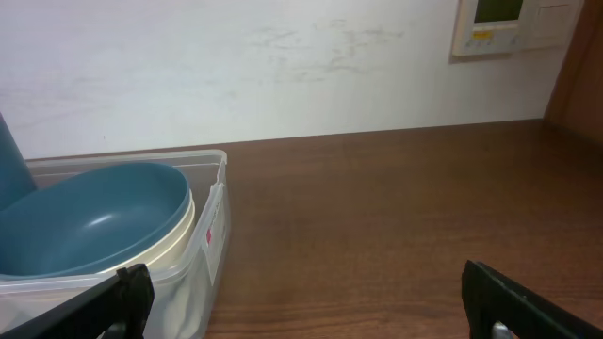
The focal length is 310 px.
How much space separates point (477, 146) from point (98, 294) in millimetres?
612

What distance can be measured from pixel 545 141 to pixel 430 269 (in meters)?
0.43

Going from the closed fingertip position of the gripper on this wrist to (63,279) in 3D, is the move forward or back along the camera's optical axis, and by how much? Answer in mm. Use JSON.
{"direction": "forward", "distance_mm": 106}

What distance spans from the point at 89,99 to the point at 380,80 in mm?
553

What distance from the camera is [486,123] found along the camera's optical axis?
64.5cm

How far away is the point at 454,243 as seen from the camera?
1.128 feet

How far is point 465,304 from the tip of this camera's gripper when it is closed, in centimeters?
5.2

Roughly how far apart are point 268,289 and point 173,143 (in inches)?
16.90

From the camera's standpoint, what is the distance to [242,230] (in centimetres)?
38.1

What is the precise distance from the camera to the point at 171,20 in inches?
20.41

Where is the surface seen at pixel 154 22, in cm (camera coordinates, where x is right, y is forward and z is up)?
(-24.5, 51.7, 25.0)

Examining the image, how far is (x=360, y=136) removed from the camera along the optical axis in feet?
2.03

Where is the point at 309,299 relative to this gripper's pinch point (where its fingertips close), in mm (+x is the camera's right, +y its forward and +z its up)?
(10, 194, -90)

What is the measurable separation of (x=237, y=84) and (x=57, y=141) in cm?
38.3

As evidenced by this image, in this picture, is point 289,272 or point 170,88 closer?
point 289,272

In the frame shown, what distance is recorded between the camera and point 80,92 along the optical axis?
0.56 meters

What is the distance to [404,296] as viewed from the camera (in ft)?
0.94

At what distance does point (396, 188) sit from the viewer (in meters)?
0.45

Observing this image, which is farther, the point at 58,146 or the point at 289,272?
the point at 58,146

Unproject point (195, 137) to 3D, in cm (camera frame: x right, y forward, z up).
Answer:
(-21.0, 62.2, 6.2)

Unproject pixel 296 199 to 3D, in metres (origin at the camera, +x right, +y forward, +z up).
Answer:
(-0.004, 0.436, -0.044)

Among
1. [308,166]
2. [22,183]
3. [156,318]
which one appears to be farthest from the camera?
[308,166]

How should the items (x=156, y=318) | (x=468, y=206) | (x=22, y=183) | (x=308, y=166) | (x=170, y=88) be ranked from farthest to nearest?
(x=170, y=88), (x=308, y=166), (x=468, y=206), (x=22, y=183), (x=156, y=318)

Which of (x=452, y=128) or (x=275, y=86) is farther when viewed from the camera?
(x=452, y=128)

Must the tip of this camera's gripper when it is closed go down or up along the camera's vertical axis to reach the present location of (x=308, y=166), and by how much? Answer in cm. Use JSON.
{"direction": "up", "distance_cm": 3.9}

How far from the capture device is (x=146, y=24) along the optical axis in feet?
1.70

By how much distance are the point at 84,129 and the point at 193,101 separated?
8.89 inches
